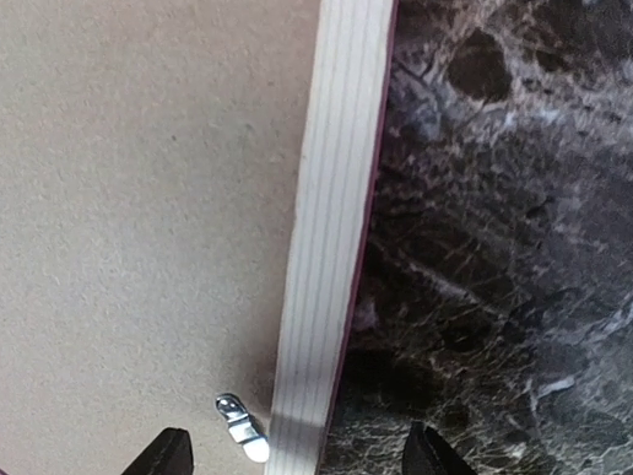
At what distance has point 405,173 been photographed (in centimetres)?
9.9

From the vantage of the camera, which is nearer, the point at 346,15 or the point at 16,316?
the point at 346,15

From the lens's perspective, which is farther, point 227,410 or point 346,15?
point 227,410

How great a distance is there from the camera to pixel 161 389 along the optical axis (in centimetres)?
12.7

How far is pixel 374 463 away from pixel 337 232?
79mm

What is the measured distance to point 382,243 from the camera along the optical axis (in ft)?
0.341

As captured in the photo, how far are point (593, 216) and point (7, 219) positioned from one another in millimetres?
186

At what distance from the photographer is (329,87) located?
91 millimetres

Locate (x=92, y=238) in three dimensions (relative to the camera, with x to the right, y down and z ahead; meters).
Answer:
(-0.070, 0.000, 0.118)

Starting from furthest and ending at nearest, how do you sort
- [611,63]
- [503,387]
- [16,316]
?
[16,316] → [503,387] → [611,63]

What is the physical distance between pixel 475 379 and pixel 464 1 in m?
0.098

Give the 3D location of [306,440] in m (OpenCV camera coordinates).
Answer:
(-0.003, 0.059, 0.113)

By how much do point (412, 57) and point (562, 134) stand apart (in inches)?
1.61

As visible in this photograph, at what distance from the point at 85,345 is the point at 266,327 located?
0.071 m

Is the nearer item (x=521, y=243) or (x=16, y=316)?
(x=521, y=243)

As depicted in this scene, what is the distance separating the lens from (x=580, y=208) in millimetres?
91

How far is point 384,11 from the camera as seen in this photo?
85 millimetres

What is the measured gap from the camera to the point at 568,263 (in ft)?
0.310

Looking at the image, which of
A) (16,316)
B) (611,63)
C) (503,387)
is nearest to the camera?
(611,63)

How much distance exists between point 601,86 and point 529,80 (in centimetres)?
2.0

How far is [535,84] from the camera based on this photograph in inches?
3.41

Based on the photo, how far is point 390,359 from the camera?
0.364 feet

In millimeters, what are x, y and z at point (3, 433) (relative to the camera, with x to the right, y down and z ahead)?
(-165, 105, 162)
